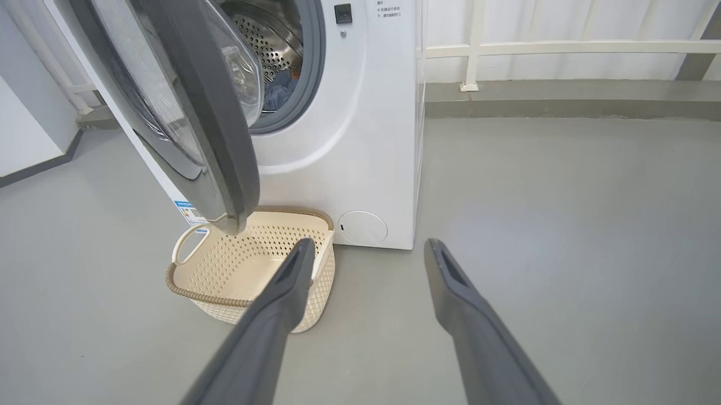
the spot at [108, 171] observed depth (mm) = 1083
distant one of the spot at [285, 33], the machine at pixel [366, 141] = spot at [285, 33]
the white railing at pixel [563, 47] depth from viewpoint (mm) = 953
the spot at [185, 289] camera range (mm) = 448
the spot at [467, 144] depth (mm) = 923
viewer distance to the spot at [354, 329] (mm) = 478
